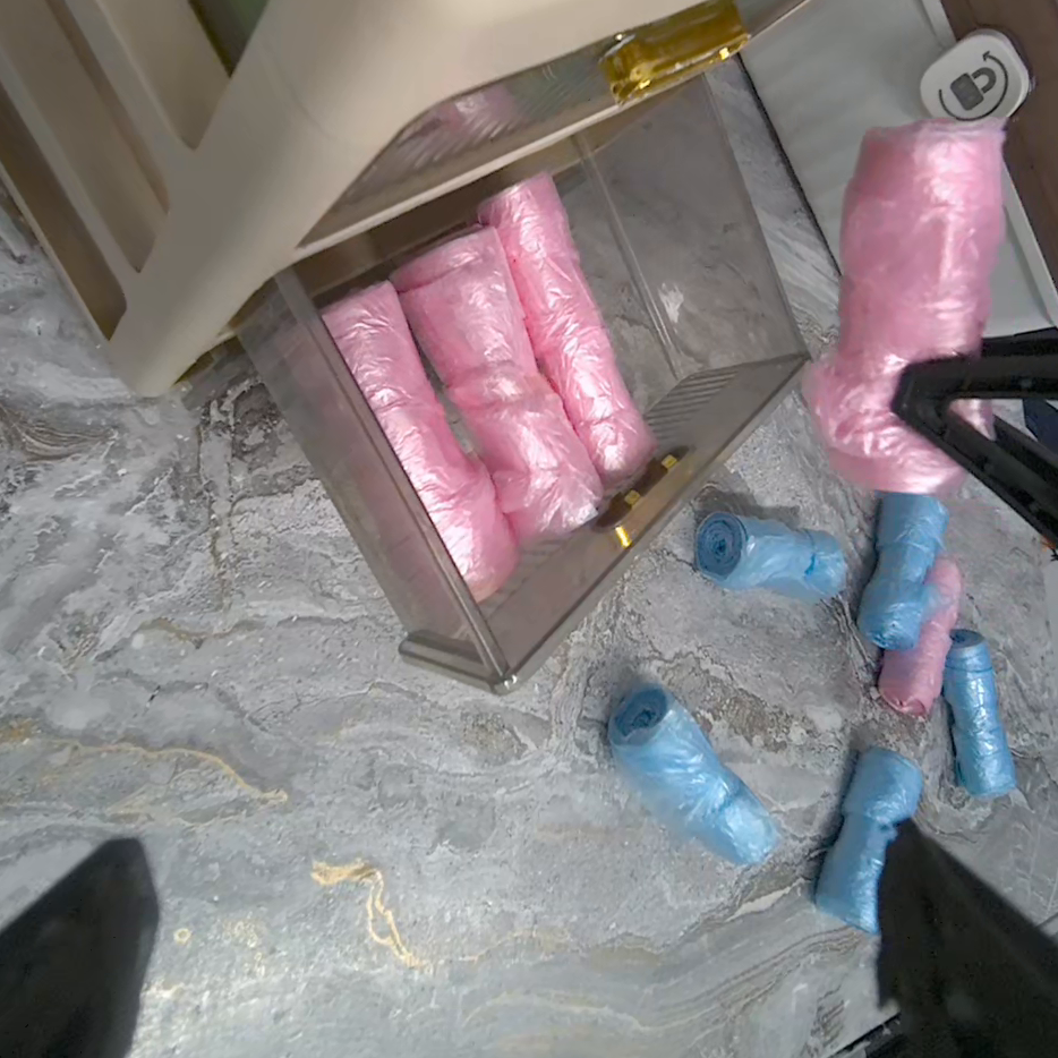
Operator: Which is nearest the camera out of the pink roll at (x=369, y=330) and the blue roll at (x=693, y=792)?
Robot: the pink roll
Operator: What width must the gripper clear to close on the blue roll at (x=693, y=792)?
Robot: 43 millimeters
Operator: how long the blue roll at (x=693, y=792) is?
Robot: 105 millimeters
